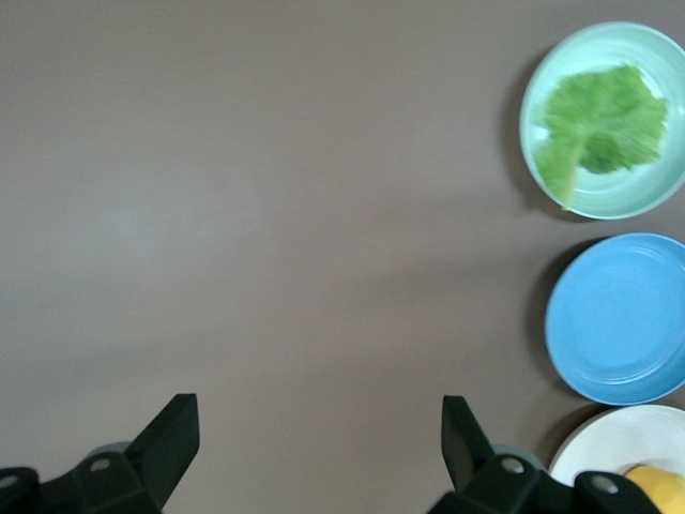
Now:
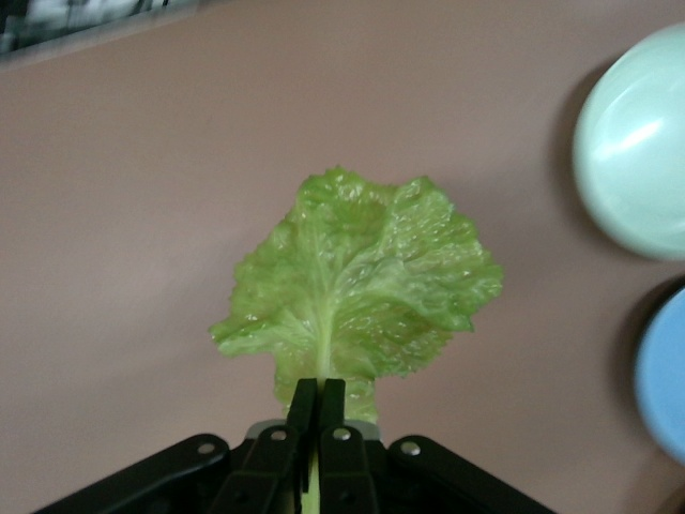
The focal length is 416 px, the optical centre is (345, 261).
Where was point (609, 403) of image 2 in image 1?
[522, 339]
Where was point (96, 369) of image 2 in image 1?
[82, 261]
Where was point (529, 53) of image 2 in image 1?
[492, 27]
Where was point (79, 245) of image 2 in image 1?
[77, 148]
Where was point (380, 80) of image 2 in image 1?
[360, 34]
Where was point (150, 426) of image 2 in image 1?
[126, 316]
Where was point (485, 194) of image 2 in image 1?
[439, 147]
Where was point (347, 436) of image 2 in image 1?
on the gripper
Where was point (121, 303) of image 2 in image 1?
[110, 204]
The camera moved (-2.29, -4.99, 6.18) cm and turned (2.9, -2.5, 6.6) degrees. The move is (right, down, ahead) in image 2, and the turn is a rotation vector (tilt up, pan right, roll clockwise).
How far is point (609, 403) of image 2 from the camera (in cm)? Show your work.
In image 1: (522, 339)
Lens distortion: small
With the camera's turn undone = (522, 339) rotated by (-2.9, 2.5, -6.6) degrees = (555, 340)
Parallax in y = 340 − 403 = -63 px
Pixels from centre = 340 − 261 = 79 px
Depth = (focal length × move down − pixels from centre × move ahead) / parallax = (416 × (-4.99) − 79 × 6.18) / (-63) = (-2075.84 − 488.22) / (-63) = -2564.06 / (-63) = 40.7 cm
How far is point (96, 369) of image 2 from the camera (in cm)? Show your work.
In image 1: (82, 261)
Lens distortion: small
With the camera's turn undone = (82, 261) rotated by (-2.9, 2.5, -6.6) degrees = (109, 310)
Parallax in y = 310 − 369 = -59 px
Pixels from centre = 310 − 261 = 49 px
Depth = (focal length × move down − pixels from centre × move ahead) / parallax = (416 × (-4.99) − 49 × 6.18) / (-59) = (-2075.84 − 302.82) / (-59) = -2378.66 / (-59) = 40.3 cm
